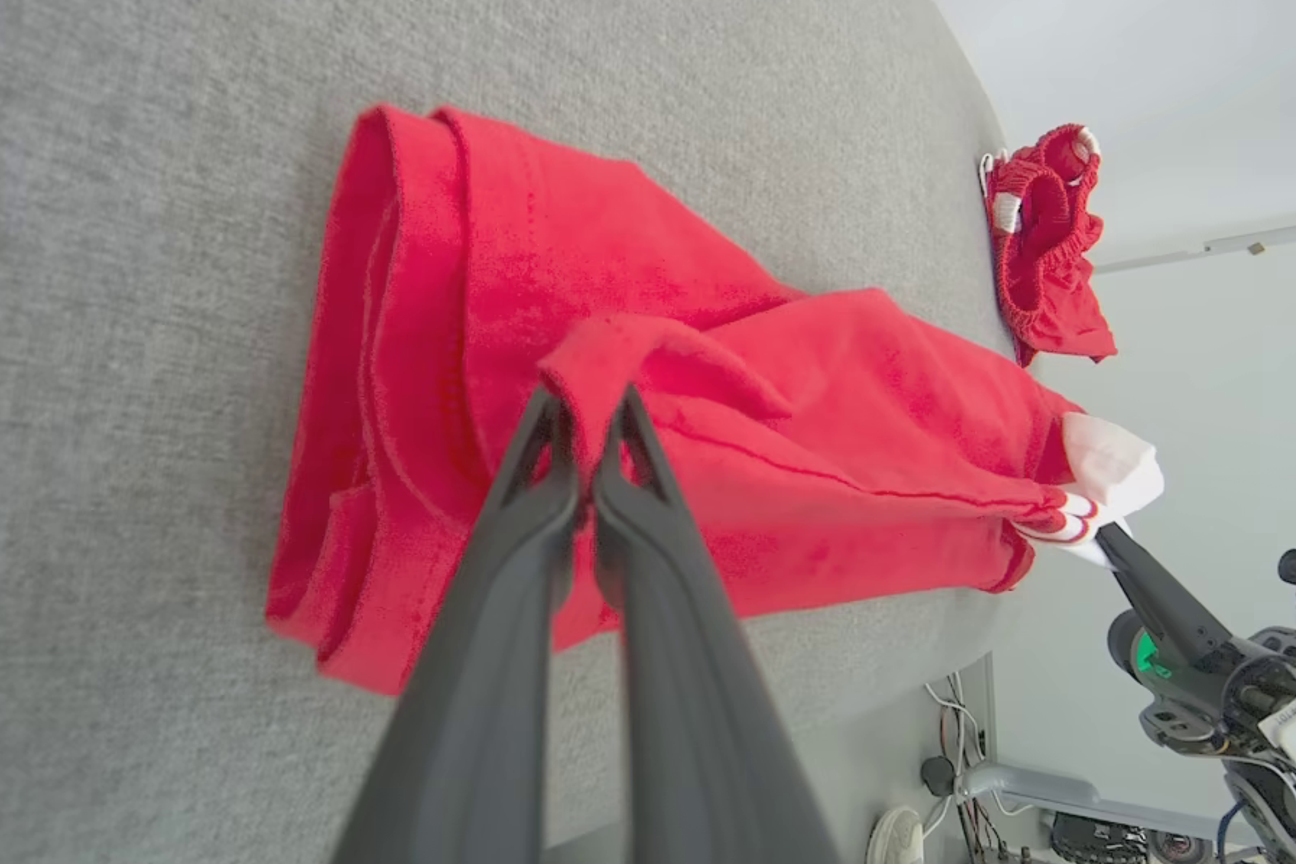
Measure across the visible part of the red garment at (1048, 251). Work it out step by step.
Physical size ≈ 14.2 cm
Edges: (1039, 140), (1057, 352)
Size in the image = √((1057 - 1039)² + (352 - 140)²) = 213 px
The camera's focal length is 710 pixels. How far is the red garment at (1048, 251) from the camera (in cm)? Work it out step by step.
Depth = focal length · physical size / size in the image = 710 · 14.2 / 213 = 47.3 cm
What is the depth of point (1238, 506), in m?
1.034
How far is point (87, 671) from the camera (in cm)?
9.8
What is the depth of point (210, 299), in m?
0.107
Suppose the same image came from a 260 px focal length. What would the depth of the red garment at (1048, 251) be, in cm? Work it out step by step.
Depth = focal length · physical size / size in the image = 260 · 14.2 / 213 = 17.3 cm
